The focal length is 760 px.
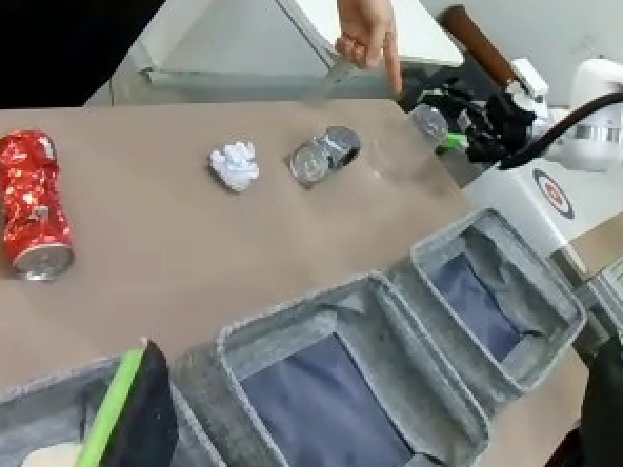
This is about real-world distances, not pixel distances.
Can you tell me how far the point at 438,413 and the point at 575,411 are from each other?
1.271ft

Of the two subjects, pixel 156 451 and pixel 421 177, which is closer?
pixel 156 451

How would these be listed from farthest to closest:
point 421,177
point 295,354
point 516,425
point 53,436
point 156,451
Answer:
point 421,177 → point 516,425 → point 295,354 → point 53,436 → point 156,451

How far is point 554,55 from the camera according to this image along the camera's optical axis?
3477 mm

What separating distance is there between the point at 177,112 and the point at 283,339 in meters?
0.297

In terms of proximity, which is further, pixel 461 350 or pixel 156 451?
pixel 461 350

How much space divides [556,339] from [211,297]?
555 mm

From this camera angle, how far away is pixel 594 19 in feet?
10.934

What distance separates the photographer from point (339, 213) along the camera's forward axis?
95.8 centimetres

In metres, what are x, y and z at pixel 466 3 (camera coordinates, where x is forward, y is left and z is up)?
(3.620, -0.770, 1.139)

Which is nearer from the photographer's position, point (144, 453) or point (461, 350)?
point (144, 453)

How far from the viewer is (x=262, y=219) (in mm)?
845

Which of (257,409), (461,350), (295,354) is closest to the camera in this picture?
(257,409)

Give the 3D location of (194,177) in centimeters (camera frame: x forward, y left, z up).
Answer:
(81.0, 12.5, 5.9)

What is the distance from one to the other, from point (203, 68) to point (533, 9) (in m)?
1.928

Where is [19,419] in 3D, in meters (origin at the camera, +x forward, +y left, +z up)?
(0.482, 0.196, -0.128)

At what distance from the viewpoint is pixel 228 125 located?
911mm

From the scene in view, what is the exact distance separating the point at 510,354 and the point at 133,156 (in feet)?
1.885

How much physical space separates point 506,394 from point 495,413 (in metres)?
0.029

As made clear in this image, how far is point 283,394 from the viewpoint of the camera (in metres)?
0.700

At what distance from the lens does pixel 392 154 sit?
116.0 cm

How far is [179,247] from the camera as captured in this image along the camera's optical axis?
736 mm

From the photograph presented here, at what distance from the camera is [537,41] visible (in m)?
3.504
